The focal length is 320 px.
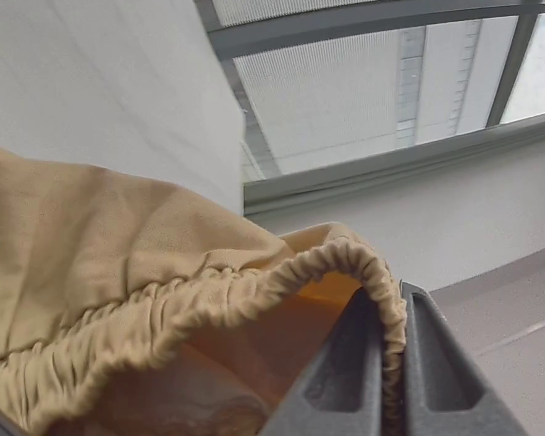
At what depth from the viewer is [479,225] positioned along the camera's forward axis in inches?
68.15

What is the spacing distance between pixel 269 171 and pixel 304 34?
3.132 ft

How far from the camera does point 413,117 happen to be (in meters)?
1.671

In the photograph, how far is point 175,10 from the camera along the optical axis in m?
0.872

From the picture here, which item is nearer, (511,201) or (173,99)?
(173,99)

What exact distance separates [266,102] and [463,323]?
6.884ft

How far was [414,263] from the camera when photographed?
1.767 metres

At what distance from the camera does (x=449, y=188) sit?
1.870 meters

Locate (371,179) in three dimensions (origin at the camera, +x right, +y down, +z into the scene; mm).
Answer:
(607, -228, 1938)

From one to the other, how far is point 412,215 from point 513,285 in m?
1.213

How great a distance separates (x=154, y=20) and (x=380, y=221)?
5.294ft

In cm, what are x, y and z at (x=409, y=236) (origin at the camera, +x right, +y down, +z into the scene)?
(79.5, 14.0, 183.0)

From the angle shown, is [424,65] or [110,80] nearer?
[110,80]

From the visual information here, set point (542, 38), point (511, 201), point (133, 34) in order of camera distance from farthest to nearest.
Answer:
point (511, 201)
point (542, 38)
point (133, 34)

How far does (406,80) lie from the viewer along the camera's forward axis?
1.431 meters

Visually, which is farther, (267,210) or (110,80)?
(267,210)

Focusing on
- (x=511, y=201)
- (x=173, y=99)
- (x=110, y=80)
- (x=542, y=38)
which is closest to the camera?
(x=110, y=80)

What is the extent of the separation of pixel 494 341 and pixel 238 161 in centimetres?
223.6

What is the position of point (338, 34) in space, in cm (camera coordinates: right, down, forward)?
(24.2, -75.7, 117.7)

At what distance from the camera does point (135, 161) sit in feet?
2.138

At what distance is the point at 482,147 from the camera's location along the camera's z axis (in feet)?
5.900

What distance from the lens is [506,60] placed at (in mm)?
1314

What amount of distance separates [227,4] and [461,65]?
1.226 metres
